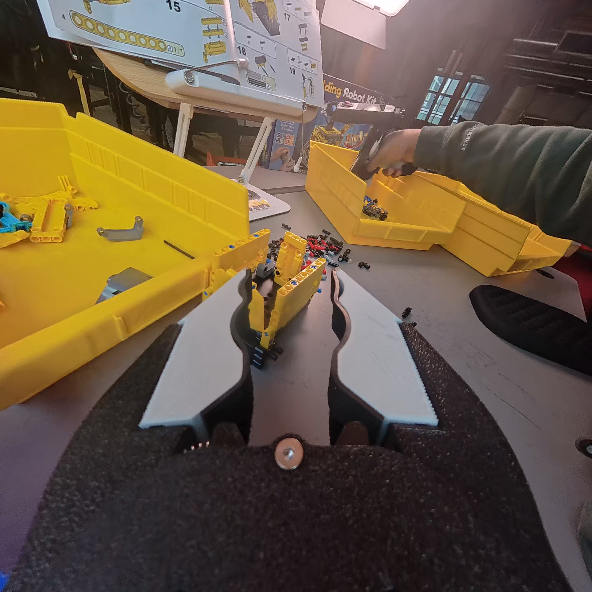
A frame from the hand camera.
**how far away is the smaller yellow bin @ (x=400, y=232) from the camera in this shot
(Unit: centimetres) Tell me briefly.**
Relative to the camera, the smaller yellow bin @ (x=400, y=232) sits at a depth of 42.2 cm.

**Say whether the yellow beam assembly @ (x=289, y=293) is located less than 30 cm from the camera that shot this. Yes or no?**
Yes.

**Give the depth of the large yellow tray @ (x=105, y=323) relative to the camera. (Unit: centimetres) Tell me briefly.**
The depth of the large yellow tray @ (x=105, y=323) is 15.4 cm.

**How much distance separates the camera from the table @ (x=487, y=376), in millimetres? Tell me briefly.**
The estimated depth of the table @ (x=487, y=376) from the camera is 265 mm.

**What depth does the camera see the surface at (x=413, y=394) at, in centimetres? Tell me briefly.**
In camera coordinates, the surface at (x=413, y=394) has a depth of 6.8 cm.

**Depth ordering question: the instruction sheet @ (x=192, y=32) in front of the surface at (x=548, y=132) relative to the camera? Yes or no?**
Yes.

